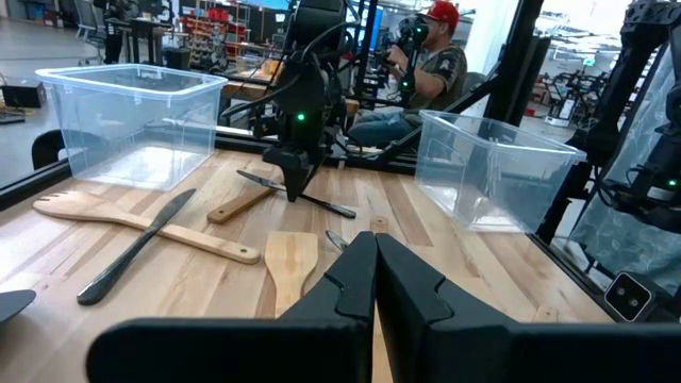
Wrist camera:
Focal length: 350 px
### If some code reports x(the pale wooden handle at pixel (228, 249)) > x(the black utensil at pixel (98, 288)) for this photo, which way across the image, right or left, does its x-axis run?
Right.

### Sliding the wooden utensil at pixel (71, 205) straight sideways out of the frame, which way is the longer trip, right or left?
Right.

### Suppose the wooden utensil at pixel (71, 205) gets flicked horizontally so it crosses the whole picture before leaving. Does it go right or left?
Right.

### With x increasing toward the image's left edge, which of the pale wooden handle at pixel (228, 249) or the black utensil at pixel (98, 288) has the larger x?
The black utensil.

